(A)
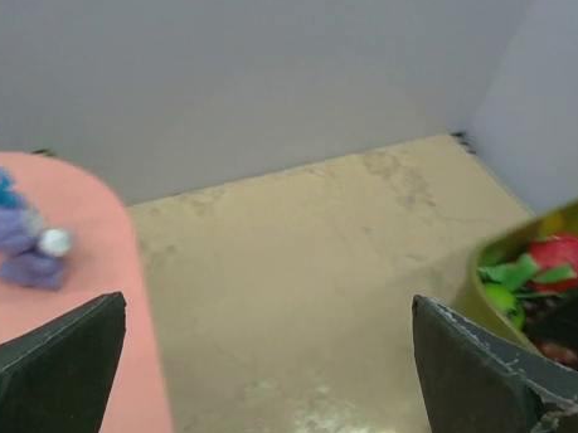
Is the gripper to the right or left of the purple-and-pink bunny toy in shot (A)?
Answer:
right
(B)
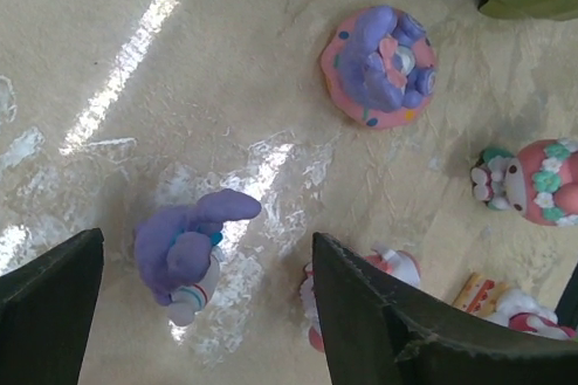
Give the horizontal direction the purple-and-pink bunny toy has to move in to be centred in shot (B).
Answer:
right
